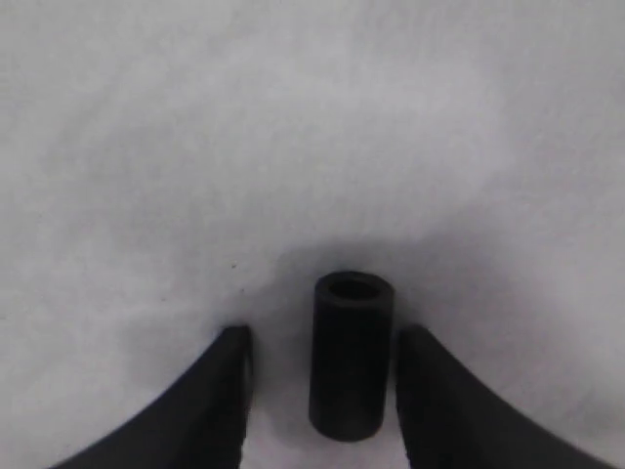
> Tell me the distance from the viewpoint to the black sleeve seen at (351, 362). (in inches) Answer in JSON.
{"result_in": 4.2}
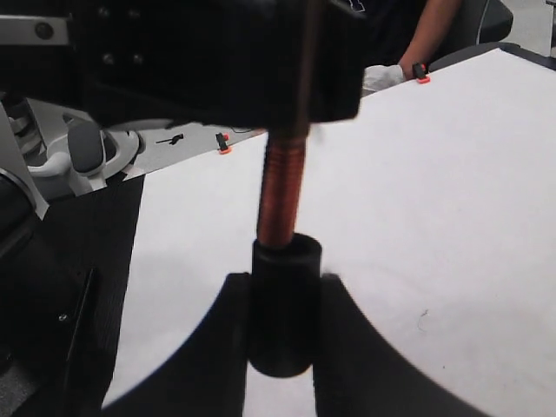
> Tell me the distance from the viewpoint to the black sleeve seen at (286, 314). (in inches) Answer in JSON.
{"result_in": 4.3}
